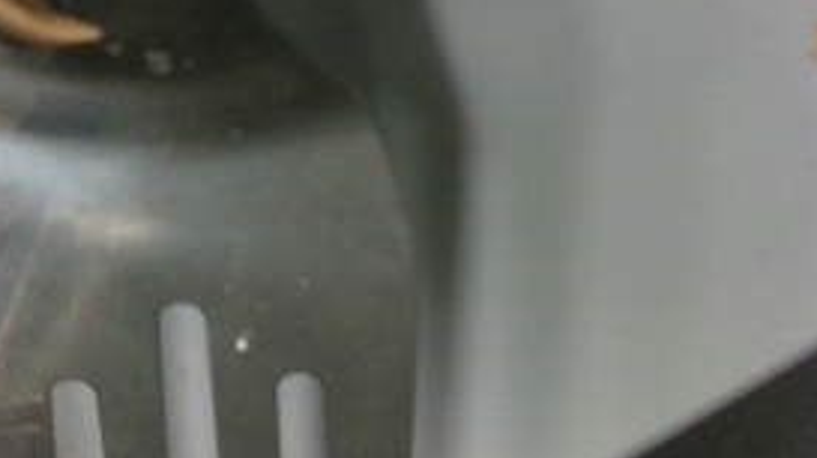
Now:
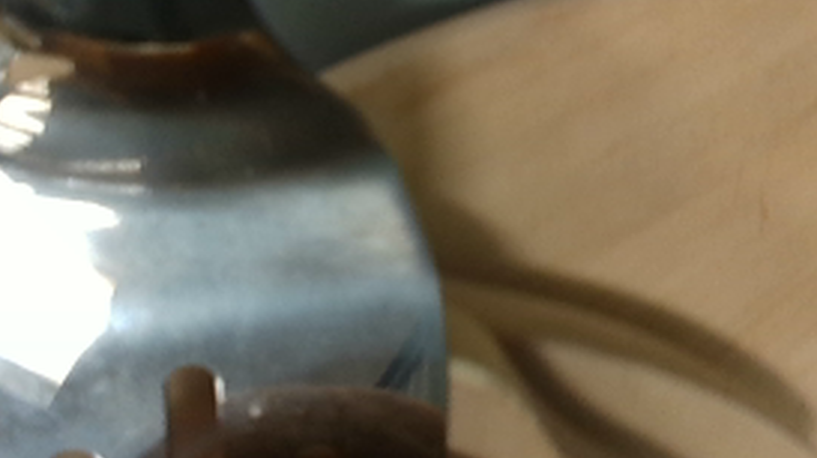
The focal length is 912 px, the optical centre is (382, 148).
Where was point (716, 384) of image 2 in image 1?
out of view
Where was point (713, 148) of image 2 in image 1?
out of view
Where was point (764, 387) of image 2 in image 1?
out of view
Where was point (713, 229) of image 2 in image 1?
out of view
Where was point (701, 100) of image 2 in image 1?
out of view
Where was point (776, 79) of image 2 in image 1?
out of view
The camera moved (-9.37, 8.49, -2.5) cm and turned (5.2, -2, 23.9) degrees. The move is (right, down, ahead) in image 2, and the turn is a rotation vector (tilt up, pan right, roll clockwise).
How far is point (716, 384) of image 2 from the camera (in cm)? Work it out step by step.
Same point in image 1: out of view, so can't triangulate
Depth ≈ 11.3 cm
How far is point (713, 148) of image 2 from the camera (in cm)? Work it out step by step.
Same point in image 1: out of view, so can't triangulate
Depth ≈ 11.9 cm
